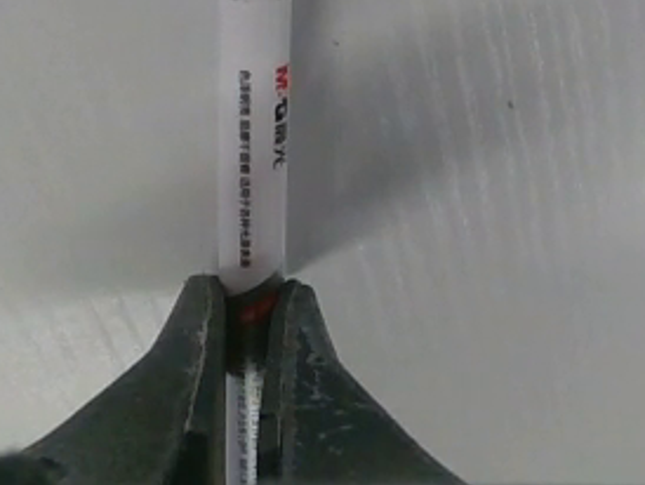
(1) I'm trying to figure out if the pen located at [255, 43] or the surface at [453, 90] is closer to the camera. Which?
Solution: Should be the pen located at [255, 43].
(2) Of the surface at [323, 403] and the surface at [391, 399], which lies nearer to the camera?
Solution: The surface at [323, 403] is closer.
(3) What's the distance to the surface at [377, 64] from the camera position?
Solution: That's 14.2 cm.
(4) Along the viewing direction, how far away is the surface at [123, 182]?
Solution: I'd say 14.2 cm.
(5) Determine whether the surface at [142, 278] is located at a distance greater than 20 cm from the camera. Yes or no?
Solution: No
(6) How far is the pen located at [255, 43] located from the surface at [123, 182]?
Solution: About 3.4 cm, straight-line.
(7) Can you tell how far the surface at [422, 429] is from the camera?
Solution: About 18.2 cm.
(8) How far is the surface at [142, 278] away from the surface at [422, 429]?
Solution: Just about 6.5 cm.
